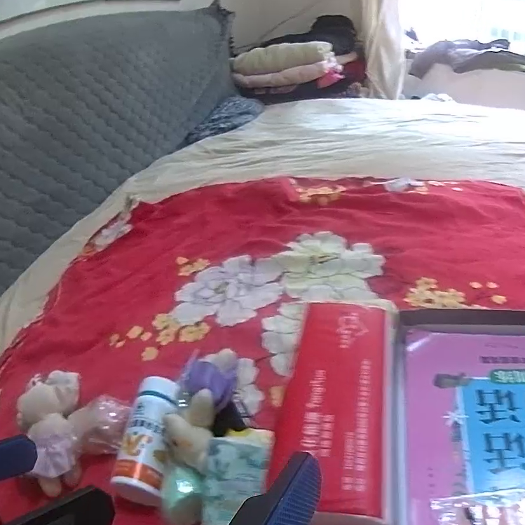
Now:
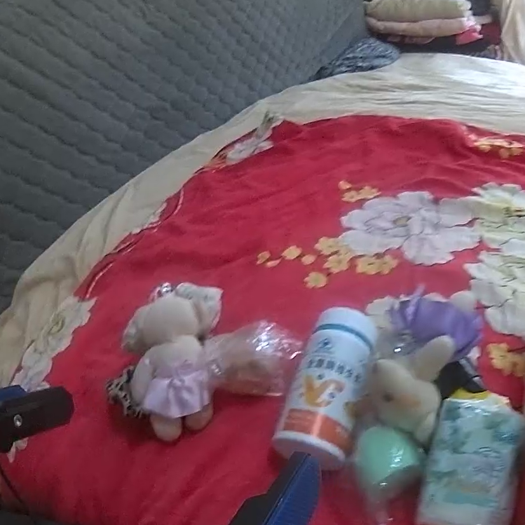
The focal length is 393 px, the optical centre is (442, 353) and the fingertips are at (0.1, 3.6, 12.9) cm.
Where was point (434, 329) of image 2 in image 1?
[199, 385]
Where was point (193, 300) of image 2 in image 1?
[55, 386]
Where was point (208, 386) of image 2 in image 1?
[72, 451]
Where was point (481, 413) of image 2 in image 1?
[234, 447]
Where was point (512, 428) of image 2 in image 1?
[263, 455]
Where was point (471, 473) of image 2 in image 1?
[235, 495]
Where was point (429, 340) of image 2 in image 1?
[194, 394]
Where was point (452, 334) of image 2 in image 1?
[210, 387]
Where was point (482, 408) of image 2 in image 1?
[235, 442]
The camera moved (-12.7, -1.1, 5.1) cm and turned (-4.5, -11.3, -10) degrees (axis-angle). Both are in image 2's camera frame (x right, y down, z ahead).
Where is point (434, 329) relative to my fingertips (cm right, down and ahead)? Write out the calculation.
Match in image 1: (199, 385)
Lens distortion: too large to triangulate
Depth by eye ≈ 24.0 cm
Right of the camera = (x − centre x) × depth ÷ focal length = (434 − 442) × 24.0 ÷ 393 = -0.5 cm
Down from the camera = (y − centre y) × depth ÷ focal length = (329 − 353) × 24.0 ÷ 393 = -1.5 cm
From the fingertips = (right, down, depth) − fingertips = (-0.5, -1.5, 24.0) − (0.1, 3.6, 12.9) = (-0.6, -5.1, 11.1) cm
Would the fingertips close on that exact spot? no
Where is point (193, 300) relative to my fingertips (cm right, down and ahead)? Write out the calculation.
Match in image 1: (55, 386)
Lens distortion: too large to triangulate
Depth by eye ≈ 24.8 cm
Right of the camera ≈ -18.5 cm
Down from the camera ≈ -3.9 cm
From the fingertips = (right, down, depth) − fingertips = (-18.5, -3.9, 24.8) − (0.1, 3.6, 12.9) = (-18.6, -7.5, 11.9) cm
Would the fingertips close on that exact spot? no
